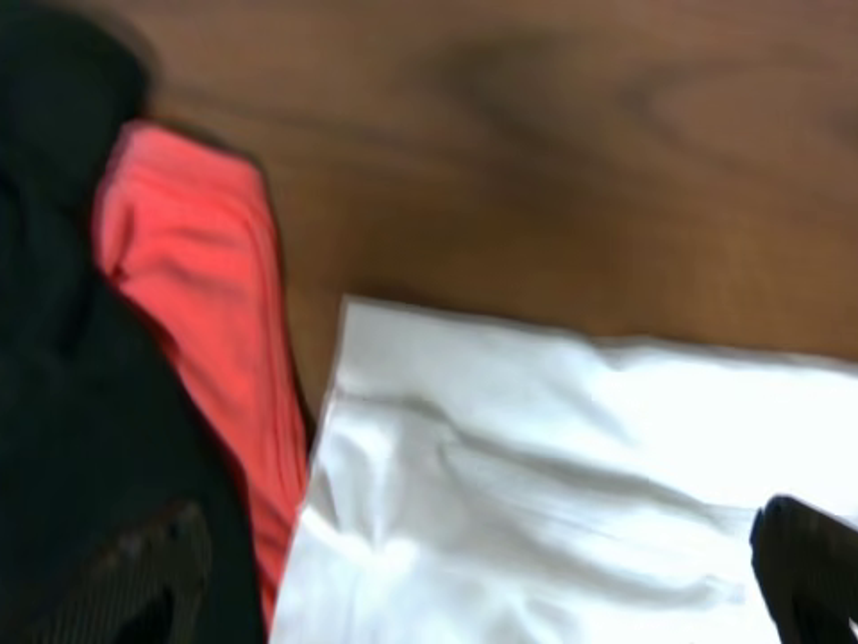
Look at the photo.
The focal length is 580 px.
How far laterally do the gripper fingers have to travel to be aligned with the black garment at x=61, y=446? Reply in plain English.
Maybe 6.2 inches to the left.
How much further along its pointing direction must the tool tip go to reach the level of the black garment at x=61, y=446? Reply in plain English.
I'd say 4.0 inches.
